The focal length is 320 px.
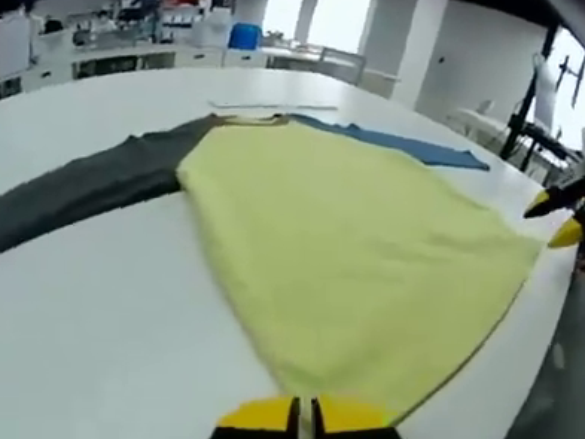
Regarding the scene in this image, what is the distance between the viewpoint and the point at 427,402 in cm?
13.7

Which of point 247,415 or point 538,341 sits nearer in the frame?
point 247,415

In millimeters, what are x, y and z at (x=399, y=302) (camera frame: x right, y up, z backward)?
(72, -54, -196)

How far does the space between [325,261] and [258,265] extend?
48 millimetres

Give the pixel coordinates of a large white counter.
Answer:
(34, 392)

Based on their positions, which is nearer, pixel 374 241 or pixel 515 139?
pixel 374 241

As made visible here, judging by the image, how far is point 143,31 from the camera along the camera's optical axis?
4.794 m

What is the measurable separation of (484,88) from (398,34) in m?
1.712

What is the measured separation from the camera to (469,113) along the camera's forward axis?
2.132 meters

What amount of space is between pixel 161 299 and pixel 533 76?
120.6cm

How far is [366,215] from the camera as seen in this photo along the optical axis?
283 millimetres

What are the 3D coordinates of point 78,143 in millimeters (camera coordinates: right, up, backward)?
(-283, 111, -339)

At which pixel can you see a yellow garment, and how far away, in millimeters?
(347, 258), 224 millimeters

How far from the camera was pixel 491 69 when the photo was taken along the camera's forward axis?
3991 millimetres

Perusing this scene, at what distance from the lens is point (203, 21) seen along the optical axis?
216.3 cm

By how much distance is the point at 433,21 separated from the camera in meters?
3.834

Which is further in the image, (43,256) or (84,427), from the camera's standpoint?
(43,256)

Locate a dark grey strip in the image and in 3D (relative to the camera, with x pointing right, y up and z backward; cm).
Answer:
(34, 213), at (-22.2, 1.5, -20.3)

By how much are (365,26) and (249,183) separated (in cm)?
612.0

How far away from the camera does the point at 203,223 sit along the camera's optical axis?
0.743 ft
